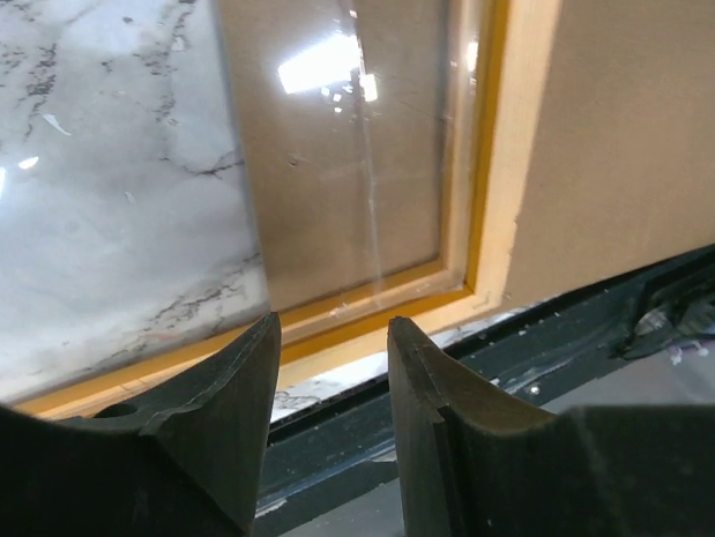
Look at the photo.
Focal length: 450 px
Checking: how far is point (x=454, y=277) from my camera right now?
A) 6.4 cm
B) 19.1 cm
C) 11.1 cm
B

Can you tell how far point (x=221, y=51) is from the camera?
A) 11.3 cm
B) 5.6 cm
A

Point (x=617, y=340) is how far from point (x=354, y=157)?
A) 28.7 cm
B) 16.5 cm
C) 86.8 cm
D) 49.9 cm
A

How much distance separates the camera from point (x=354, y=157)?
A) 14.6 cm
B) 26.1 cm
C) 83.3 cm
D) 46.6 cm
A

